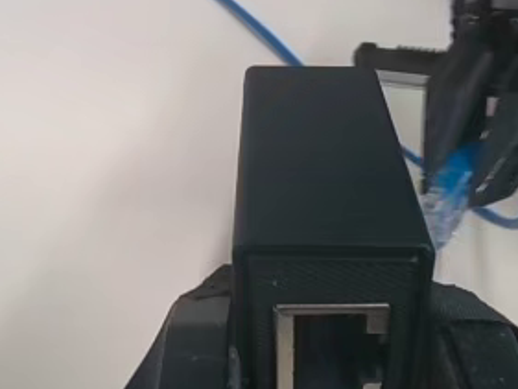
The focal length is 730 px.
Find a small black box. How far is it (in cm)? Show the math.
Location: (334, 253)
Endpoints: (234, 324), (420, 328)
Apparent size = √((420 − 234)² + (328 − 324)²) = 186 px
Physical size ≈ 2.0 cm
Depth = focal length × physical size / apparent size = 730 × 2.0 / 186 = 7.8 cm
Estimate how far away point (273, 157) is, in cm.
9.0
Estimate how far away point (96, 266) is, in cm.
25.2
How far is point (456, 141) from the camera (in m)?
0.20
